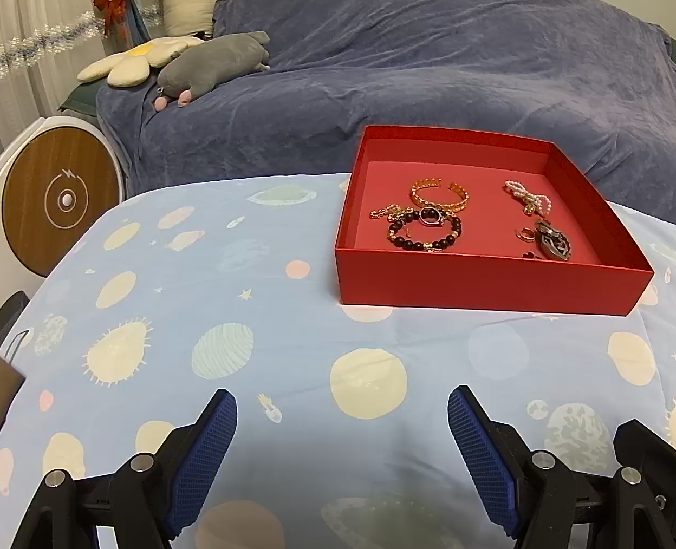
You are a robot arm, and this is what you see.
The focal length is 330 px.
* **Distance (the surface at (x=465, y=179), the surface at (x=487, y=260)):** 20.5 cm
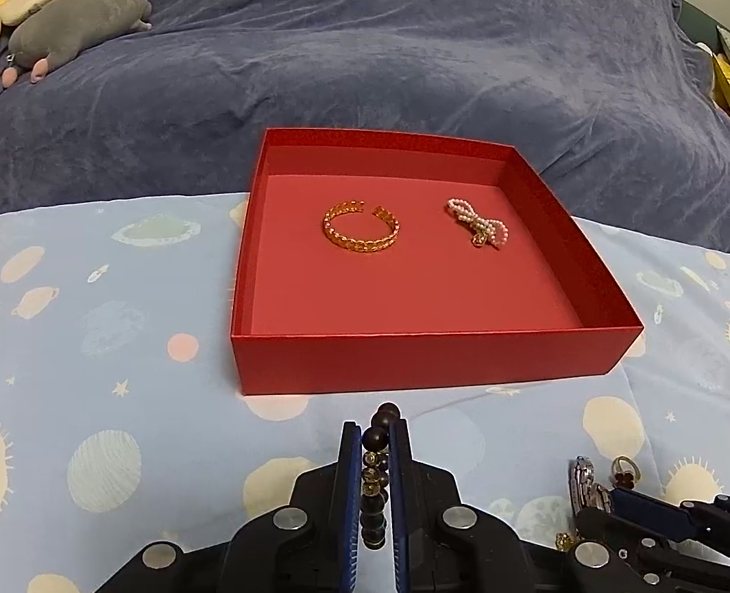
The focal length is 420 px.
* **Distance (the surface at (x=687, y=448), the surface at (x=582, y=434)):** 9.4 cm
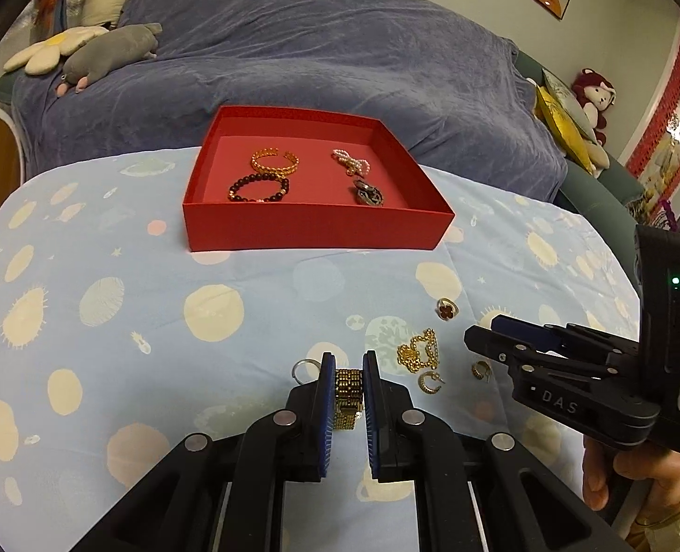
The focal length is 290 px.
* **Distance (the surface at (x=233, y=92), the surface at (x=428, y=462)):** 85.9 cm
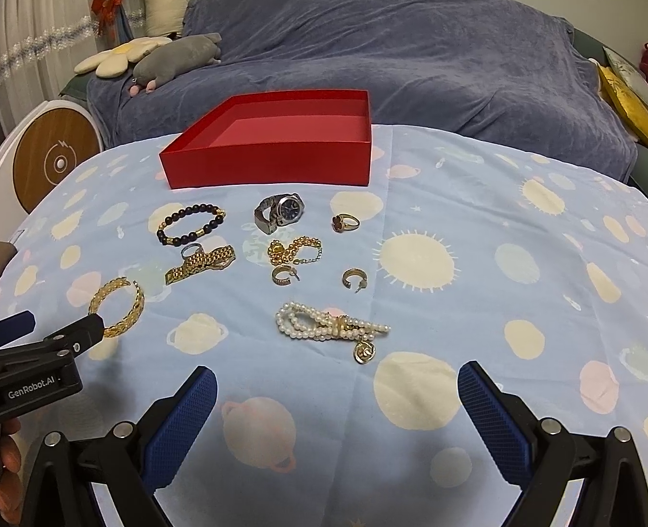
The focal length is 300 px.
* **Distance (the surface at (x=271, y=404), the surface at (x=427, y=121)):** 86.3 cm
